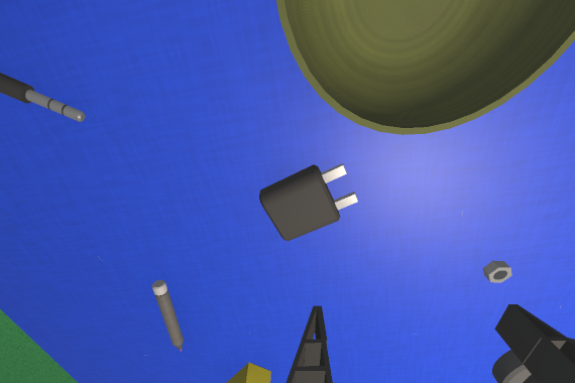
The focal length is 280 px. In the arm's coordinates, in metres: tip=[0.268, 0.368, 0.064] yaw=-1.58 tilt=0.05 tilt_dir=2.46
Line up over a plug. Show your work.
Plug: at (304, 202)
Spot straight below the gripper: (366, 217)
Error right in the image ≈ -0.047 m
Error up in the image ≈ 0.022 m
Image right, in the arm's axes = (cos(yaw), sin(yaw)) = (cos(-1.58), sin(-1.58)) = (-0.009, -1.000)
Image up, in the arm's axes = (-sin(yaw), cos(yaw)) = (1.000, -0.009)
Move = error right × image right + error up × image up = -0.047 × (-0.009, -1.000) + 0.022 × (1.000, -0.009) = (0.022, 0.047) m
New position = tip + move = (0.268, 0.368) + (0.022, 0.047) = (0.290, 0.415) m
Length of the move = √(0.022² + 0.047²) = 0.052 m
Lined up to begin with (within 0.02 m)? 0.052 ≥ 0.02, so no
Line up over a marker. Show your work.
Marker: at (167, 312)
Spot straight below the gripper: (366, 217)
Error right in the image ≈ -0.168 m
Error up in the image ≈ -0.098 m
Image right, in the arm's axes = (cos(yaw), sin(yaw)) = (cos(-1.58), sin(-1.58)) = (-0.009, -1.000)
Image up, in the arm's axes = (-sin(yaw), cos(yaw)) = (1.000, -0.009)
Move = error right × image right + error up × image up = -0.168 × (-0.009, -1.000) + (-0.098) × (1.000, -0.009) = (-0.096, 0.169) m
New position = tip + move = (0.268, 0.368) + (-0.096, 0.169) = (0.172, 0.537) m
Length of the move = √((-0.096)² + 0.169²) = 0.194 m
Lined up to begin with (within 0.02 m)? 0.194 ≥ 0.02, so no
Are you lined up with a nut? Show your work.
Nut: at (498, 274)
Spot straight below the gripper: (366, 217)
Error right in the image ≈ 0.115 m
Error up in the image ≈ -0.052 m
Image right, in the arm's axes = (cos(yaw), sin(yaw)) = (cos(-1.58), sin(-1.58)) = (-0.009, -1.000)
Image up, in the arm's axes = (-sin(yaw), cos(yaw)) = (1.000, -0.009)
Move = error right × image right + error up × image up = 0.115 × (-0.009, -1.000) + (-0.052) × (1.000, -0.009) = (-0.053, -0.115) m
New position = tip + move = (0.268, 0.368) + (-0.053, -0.115) = (0.215, 0.253) m
Length of the move = √((-0.053)² + (-0.115)²) = 0.127 m
Lined up (within 0.02 m)? 0.127 ≥ 0.02, so no
